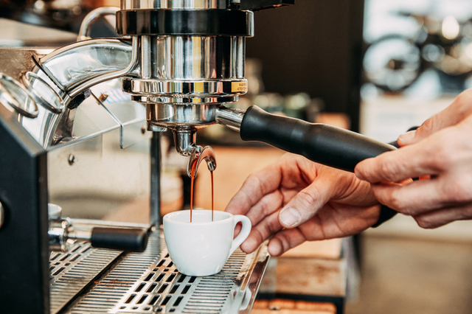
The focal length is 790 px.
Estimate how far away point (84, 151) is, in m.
0.655
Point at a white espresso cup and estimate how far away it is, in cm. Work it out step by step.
Pixel: (203, 239)
Opposite edges: (167, 246), (250, 230)
Span in the image = √((250 - 167)² + (246 - 230)²) = 85 px
Physical span ≈ 6.9 cm
Distance = focal length × physical span / span in the image = 790 × 6.9 / 85 = 64.1 cm
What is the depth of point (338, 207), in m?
0.827
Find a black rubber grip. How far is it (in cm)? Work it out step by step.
Pixel: (310, 139)
Opposite edges: (241, 123), (394, 148)
Span in the image = √((394 - 241)² + (148 - 123)²) = 155 px
Physical span ≈ 11.9 cm
Distance = focal length × physical span / span in the image = 790 × 11.9 / 155 = 60.7 cm
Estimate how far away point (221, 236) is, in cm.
65.5
